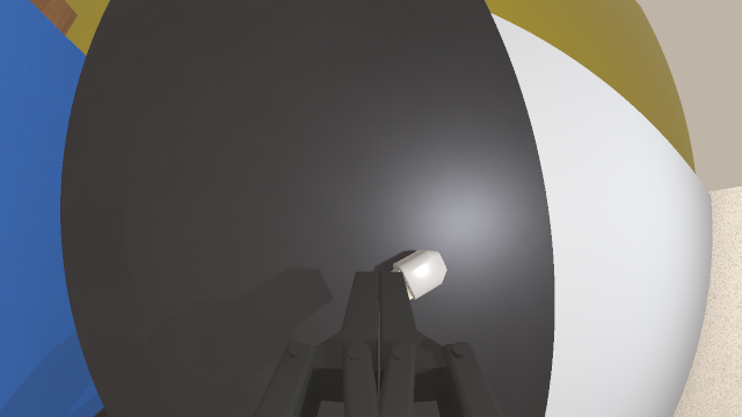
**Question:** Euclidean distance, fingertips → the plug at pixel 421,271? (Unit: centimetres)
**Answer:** Approx. 3.3 centimeters

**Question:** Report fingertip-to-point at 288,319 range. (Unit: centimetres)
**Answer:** Approx. 6.0 centimeters

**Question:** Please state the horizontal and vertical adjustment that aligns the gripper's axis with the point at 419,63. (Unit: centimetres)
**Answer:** Right: 2.6 centimeters; up: 9.8 centimeters

